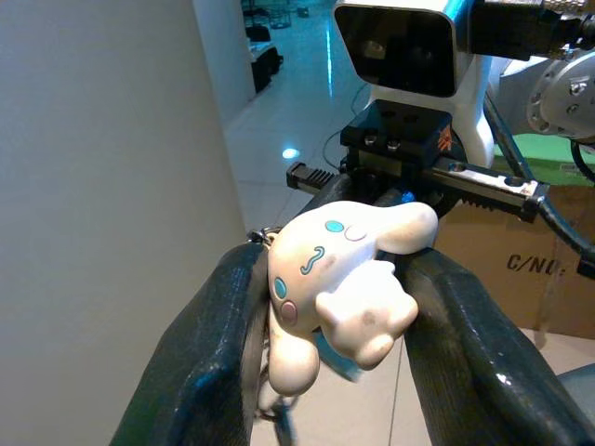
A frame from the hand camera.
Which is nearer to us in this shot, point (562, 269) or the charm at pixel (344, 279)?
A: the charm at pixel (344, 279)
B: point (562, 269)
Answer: A: the charm at pixel (344, 279)
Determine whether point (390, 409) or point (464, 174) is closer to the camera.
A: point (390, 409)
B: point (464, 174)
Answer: B: point (464, 174)
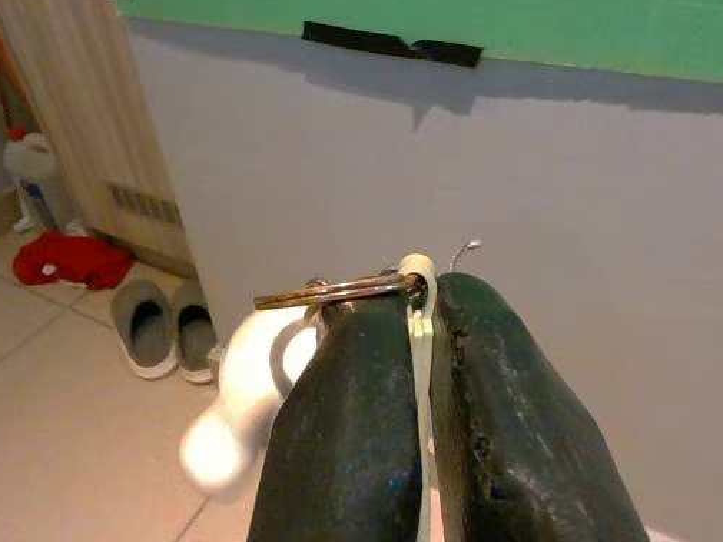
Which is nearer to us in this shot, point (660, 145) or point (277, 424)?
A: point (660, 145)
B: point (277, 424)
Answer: B: point (277, 424)
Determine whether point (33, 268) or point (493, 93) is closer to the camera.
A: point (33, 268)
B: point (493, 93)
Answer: B: point (493, 93)
